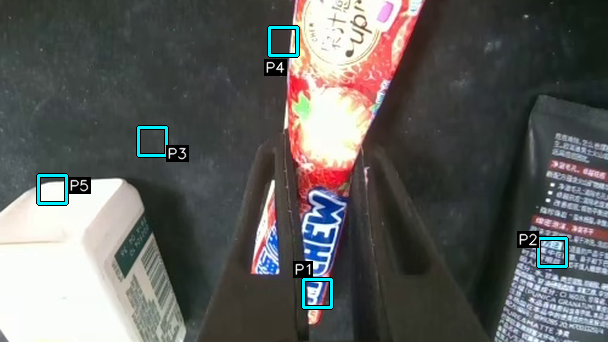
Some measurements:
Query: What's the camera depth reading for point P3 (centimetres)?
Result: 12.5
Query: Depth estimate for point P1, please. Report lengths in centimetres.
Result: 14.1
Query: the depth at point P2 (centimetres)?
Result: 11.8
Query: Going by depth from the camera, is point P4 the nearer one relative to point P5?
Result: Yep.
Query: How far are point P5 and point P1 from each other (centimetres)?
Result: 10.0
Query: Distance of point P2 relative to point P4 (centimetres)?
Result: 9.9
